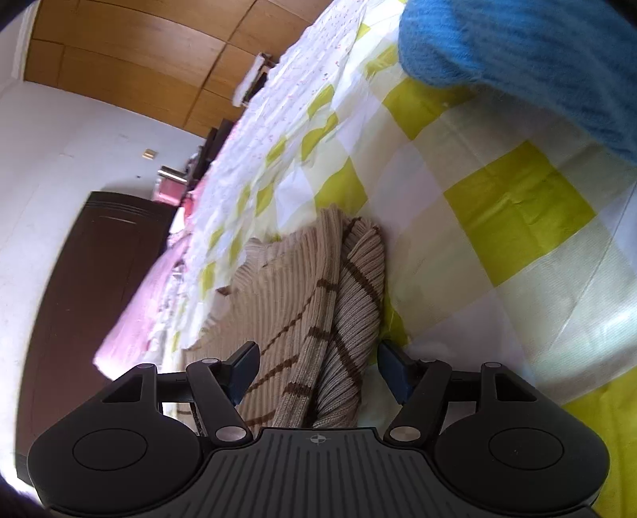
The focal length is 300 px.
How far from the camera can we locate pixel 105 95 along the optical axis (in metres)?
1.59

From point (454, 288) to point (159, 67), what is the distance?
7.900ft

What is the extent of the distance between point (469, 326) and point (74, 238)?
5.436 ft

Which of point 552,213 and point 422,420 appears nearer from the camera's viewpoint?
point 422,420

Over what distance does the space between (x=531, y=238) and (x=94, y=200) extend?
1812mm

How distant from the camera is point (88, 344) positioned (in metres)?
0.94

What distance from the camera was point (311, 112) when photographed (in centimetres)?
37.3

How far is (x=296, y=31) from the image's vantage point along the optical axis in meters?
1.46

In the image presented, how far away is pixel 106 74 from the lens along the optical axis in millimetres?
1436

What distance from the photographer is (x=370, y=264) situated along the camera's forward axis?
0.536 ft

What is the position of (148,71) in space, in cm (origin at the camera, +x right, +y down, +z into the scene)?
(-126.6, -151.0, 153.2)

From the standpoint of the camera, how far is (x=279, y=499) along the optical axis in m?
0.04

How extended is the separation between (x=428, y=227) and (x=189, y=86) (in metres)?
2.33

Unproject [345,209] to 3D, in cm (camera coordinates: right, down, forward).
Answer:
(2.0, -5.2, 23.0)

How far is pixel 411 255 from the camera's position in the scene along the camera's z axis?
0.487ft

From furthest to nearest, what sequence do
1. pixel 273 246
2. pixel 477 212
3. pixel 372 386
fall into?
pixel 273 246, pixel 372 386, pixel 477 212

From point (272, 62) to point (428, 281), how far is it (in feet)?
6.76

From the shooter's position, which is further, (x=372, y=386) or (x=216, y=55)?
(x=216, y=55)

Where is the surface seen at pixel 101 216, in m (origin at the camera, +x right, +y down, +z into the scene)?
(-1.154, -0.309, 1.239)

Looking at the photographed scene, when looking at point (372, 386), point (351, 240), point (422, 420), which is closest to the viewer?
point (422, 420)

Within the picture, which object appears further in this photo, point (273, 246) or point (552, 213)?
point (273, 246)

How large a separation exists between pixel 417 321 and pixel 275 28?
83.43 inches

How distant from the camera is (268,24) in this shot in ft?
4.60
